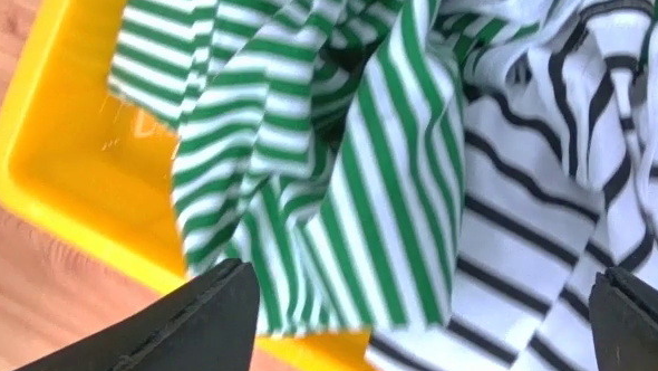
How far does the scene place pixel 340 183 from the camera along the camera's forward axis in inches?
8.02

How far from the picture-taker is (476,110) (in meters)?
0.23

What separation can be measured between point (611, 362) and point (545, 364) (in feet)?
0.33

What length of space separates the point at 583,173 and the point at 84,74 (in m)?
0.20

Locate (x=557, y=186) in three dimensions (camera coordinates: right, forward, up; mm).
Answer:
(74, 225, 0)

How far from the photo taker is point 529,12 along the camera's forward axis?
8.89 inches

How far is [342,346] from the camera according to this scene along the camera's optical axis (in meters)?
0.28

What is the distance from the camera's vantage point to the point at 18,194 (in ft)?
0.98

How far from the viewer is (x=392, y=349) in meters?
0.23

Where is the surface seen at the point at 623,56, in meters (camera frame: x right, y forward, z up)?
(0.090, 0.209, 0.039)

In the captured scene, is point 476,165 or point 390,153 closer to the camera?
point 390,153

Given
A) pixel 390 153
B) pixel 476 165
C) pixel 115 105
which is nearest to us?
pixel 390 153

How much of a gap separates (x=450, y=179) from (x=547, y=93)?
47mm

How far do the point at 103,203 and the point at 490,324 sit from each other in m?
0.17

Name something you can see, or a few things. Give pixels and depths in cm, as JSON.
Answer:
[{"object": "yellow bin", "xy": [56, 120], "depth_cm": 30.5}]

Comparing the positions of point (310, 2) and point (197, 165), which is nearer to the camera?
point (310, 2)

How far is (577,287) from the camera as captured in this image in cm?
21.6

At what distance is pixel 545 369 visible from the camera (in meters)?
0.22
